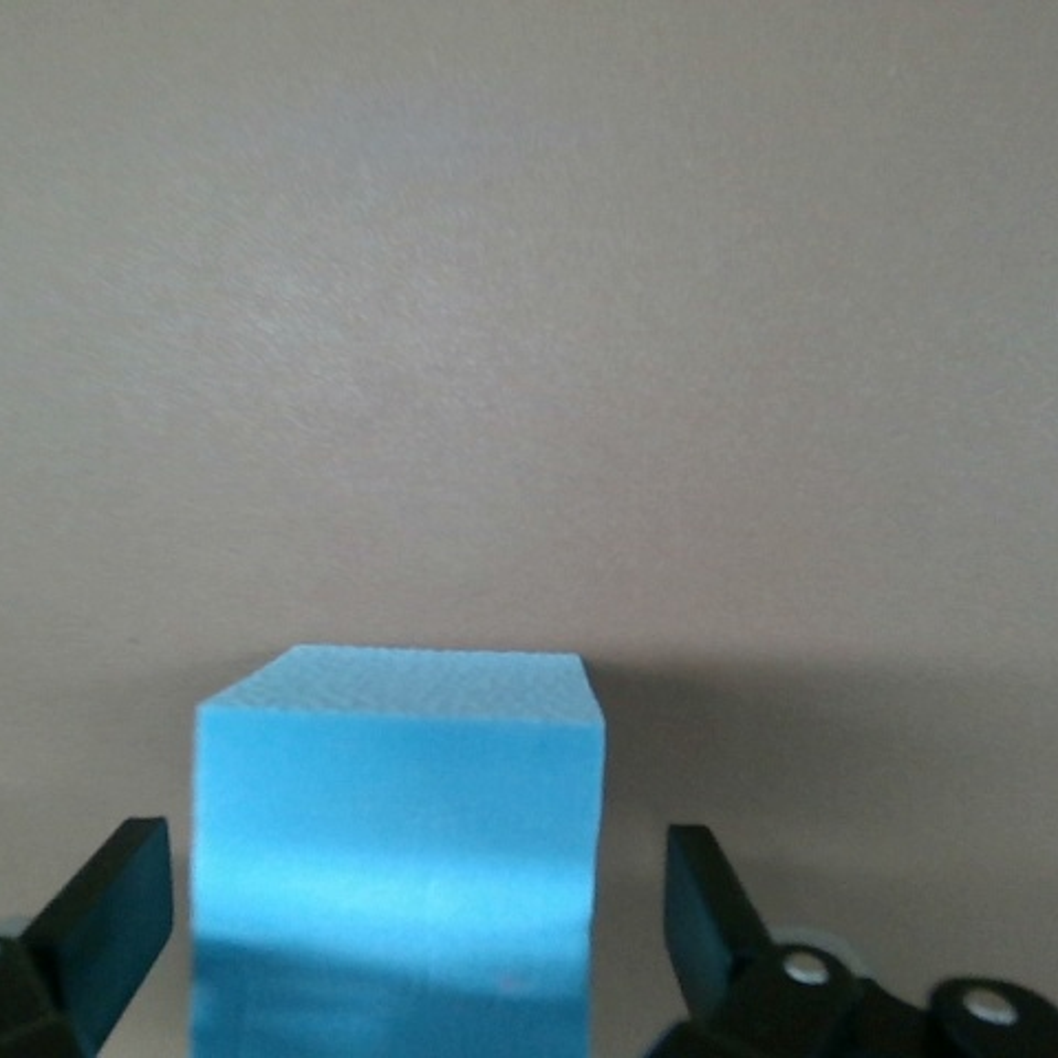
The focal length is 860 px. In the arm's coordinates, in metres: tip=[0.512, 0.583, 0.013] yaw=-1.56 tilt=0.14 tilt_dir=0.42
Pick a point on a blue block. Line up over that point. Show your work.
Blue block: pixel (400, 851)
Spot straight below the gripper: (425, 842)
Error right in the picture ≈ 0.001 m
Error up in the picture ≈ 0.013 m
Picture right, in the arm's axes = (cos(yaw), sin(yaw)) = (cos(-1.56), sin(-1.56)) = (0.011, -1.000)
Picture up, in the arm's axes = (-sin(yaw), cos(yaw)) = (1.000, 0.011)
Move = error right * picture right + error up * picture up = 0.001 * (0.011, -1.000) + 0.013 * (1.000, 0.011) = (0.013, -0.001) m
Goal = tip + move = (0.512, 0.583) + (0.013, -0.001) = (0.525, 0.582) m
Length of the move = sqrt(0.013^2 + (-0.001)^2) = 0.013 m
Lined up to begin with (within 0.02 m)? 0.013 < 0.02, so yes
